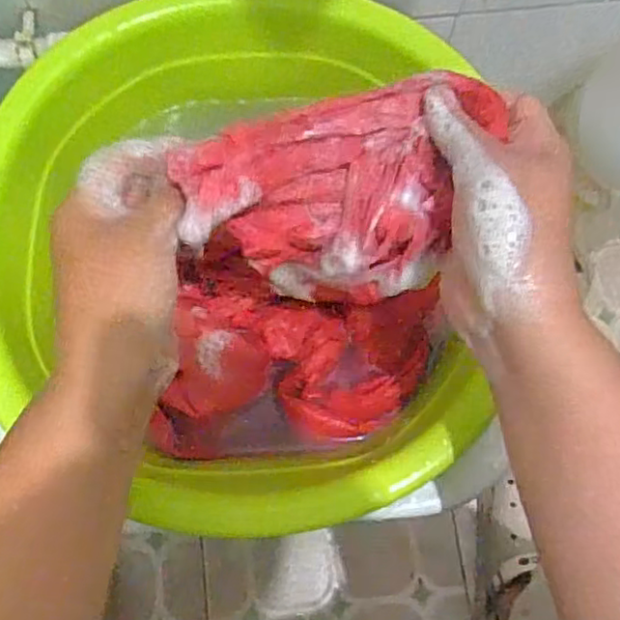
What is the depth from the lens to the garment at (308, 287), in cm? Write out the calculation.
Edge pixels: (329, 99), (329, 444)
Real span across the view ≈ 19.2 cm
Span in pixels = 444 − 99 = 345 px
Focal length ≈ 660 px
Depth = focal length × real span ÷ span in pixels = 660 × 19.2 ÷ 345 = 36.7 cm
